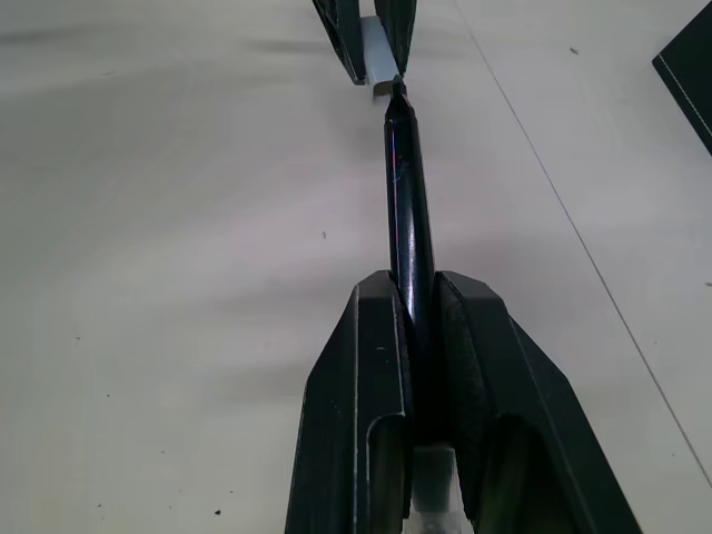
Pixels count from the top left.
| shallower of the point at x=570, y=260 and the marker at pixel x=408, y=203 | The marker at pixel x=408, y=203 |
| shallower of the cap at pixel x=381, y=55 and the point at x=701, y=134 | The cap at pixel x=381, y=55 |
| shallower of the point at x=429, y=505 and the point at x=388, y=128 | The point at x=429, y=505 |
| shallower of the point at x=518, y=155 and the point at x=296, y=240 | The point at x=296, y=240 |
| the point at x=682, y=75 depth (from camera) | 28.8 cm |
| 3D dist the cap at pixel x=381, y=55 to the point at x=429, y=505 | 12.1 cm |
